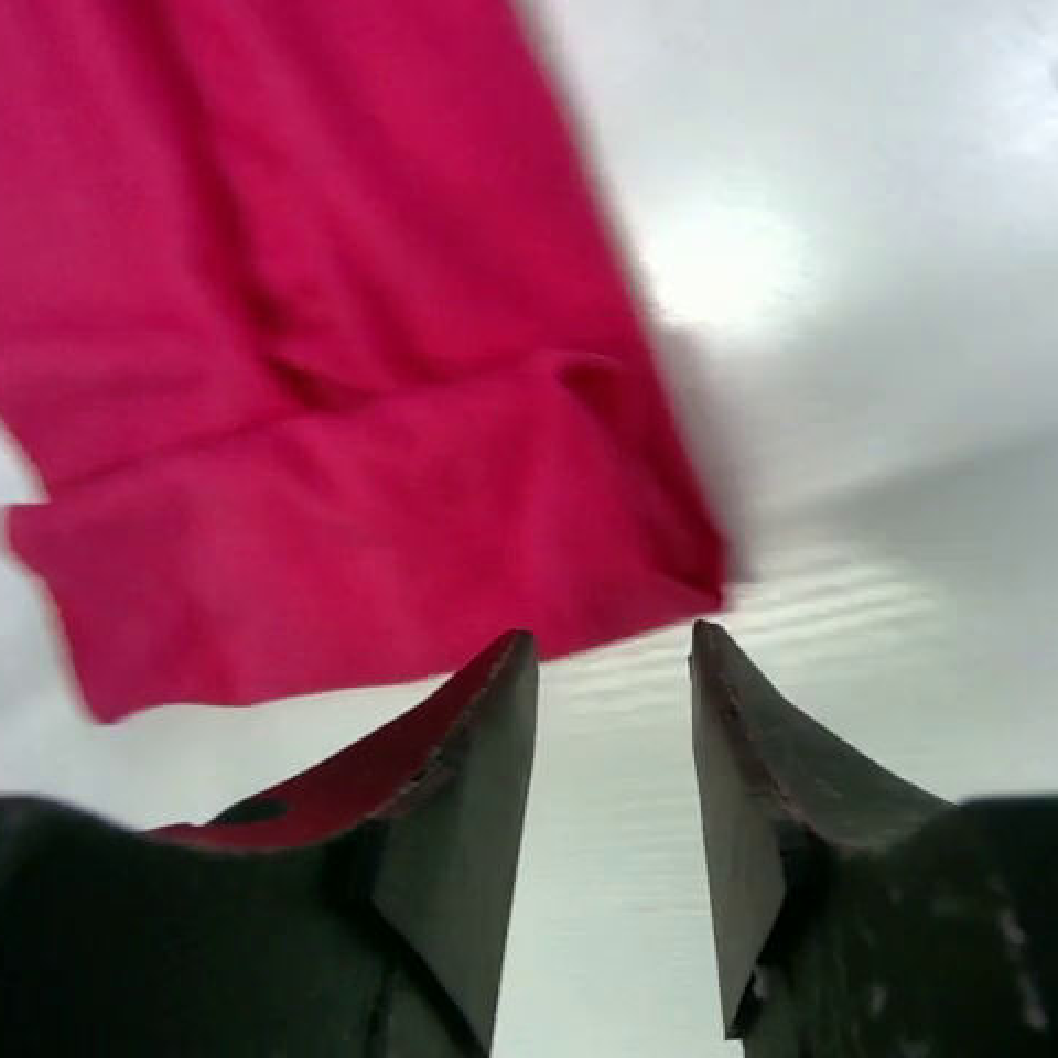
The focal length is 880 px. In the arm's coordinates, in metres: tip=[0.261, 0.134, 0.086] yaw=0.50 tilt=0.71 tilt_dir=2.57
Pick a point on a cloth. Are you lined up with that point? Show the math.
Cloth: pixel (289, 296)
Going straight down, the gripper lands at: (732, 546)
Offset right in the image ≈ -0.120 m
Offset up in the image ≈ 0.061 m
Image right, in the arm's axes = (cos(yaw), sin(yaw)) = (cos(0.50), sin(0.50)) = (0.878, 0.479)
Image up, in the arm's axes = (-sin(yaw), cos(yaw)) = (-0.479, 0.878)
Move = offset right × image right + offset up × image up = -0.120 × (0.878, 0.479) + 0.061 × (-0.479, 0.878) = (-0.135, -0.004) m
New position = tip + move = (0.261, 0.134) + (-0.135, -0.004) = (0.126, 0.130) m
Distance to move = √((-0.135)² + (-0.004)²) = 0.135 m
Lined up (within 0.02 m)? 0.135 ≥ 0.02, so no
